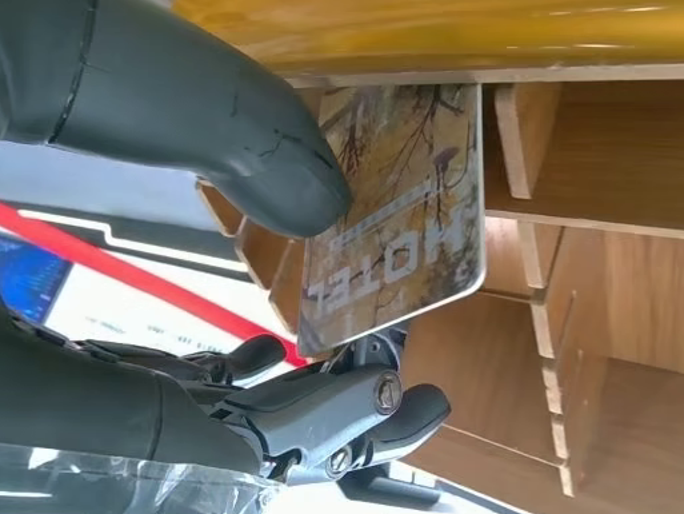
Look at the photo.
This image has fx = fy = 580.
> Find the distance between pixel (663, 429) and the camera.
0.222 metres.
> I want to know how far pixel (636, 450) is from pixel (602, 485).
0.019 metres.
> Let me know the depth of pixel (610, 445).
0.228 metres.
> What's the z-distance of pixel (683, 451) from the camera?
0.215 metres.
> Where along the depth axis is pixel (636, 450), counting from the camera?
0.223 metres.
